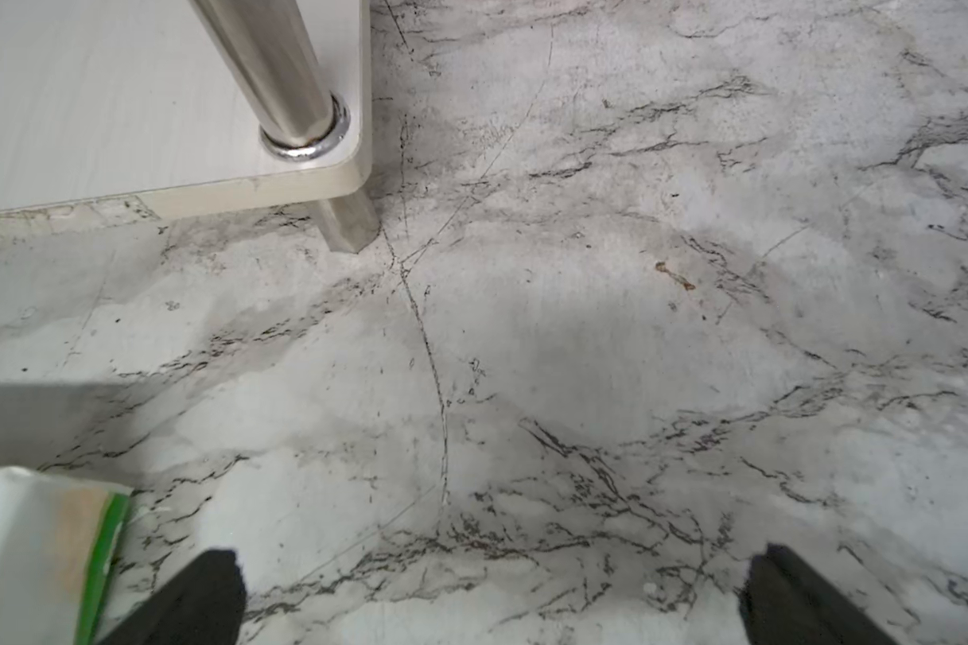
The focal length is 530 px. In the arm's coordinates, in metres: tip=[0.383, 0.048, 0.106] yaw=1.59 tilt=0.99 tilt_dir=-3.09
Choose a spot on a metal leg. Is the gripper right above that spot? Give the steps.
Metal leg: pixel (346, 219)
Going straight down, the gripper lands at: (508, 600)
Offset right in the picture ~ -0.066 m
Offset up in the picture ~ 0.128 m
Picture right, in the arm's axes = (cos(yaw), sin(yaw)) = (cos(1.59), sin(1.59)) = (-0.019, 1.000)
Picture up, in the arm's axes = (-sin(yaw), cos(yaw)) = (-1.000, -0.019)
Move = offset right * picture right + offset up * picture up = -0.066 * (-0.019, 1.000) + 0.128 * (-1.000, -0.019) = (-0.127, -0.068) m
Target = tip + move = (0.383, 0.048) + (-0.127, -0.068) = (0.256, -0.020) m
Length of the move = sqrt((-0.127)**2 + (-0.068)**2) = 0.144 m
Lined up (within 0.02 m)? 0.144 >= 0.02, so no
